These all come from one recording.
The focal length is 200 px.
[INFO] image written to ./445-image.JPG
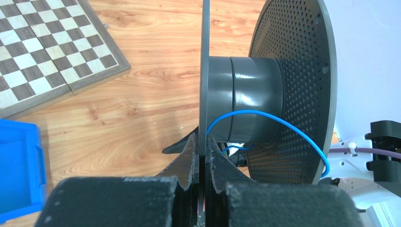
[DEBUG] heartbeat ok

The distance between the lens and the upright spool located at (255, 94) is 16 cm.
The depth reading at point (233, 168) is 9 cm.
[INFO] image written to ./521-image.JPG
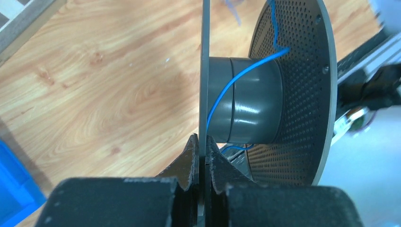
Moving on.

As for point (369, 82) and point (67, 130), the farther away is point (369, 82).
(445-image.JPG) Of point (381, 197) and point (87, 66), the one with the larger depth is point (87, 66).
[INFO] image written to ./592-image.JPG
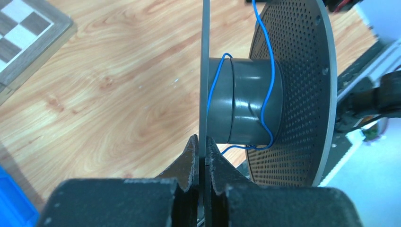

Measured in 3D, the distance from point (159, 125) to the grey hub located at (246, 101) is 25 cm.
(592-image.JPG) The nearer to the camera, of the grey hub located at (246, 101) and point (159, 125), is the grey hub located at (246, 101).
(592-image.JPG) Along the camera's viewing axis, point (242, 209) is 3 cm out.
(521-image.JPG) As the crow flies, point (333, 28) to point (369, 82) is 18 cm.
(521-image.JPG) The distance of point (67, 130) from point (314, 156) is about 38 cm.
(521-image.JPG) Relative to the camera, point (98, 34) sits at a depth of 37 cm.
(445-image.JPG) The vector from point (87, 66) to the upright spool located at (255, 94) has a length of 44 cm.
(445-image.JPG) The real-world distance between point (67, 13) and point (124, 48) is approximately 15 cm.
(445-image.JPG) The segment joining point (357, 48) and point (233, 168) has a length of 87 cm.
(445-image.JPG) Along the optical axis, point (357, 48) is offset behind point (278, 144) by 56 cm.
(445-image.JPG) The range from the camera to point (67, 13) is 49 cm.
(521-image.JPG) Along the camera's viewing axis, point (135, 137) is 39 cm out.
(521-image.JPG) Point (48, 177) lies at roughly 34 cm from the camera.
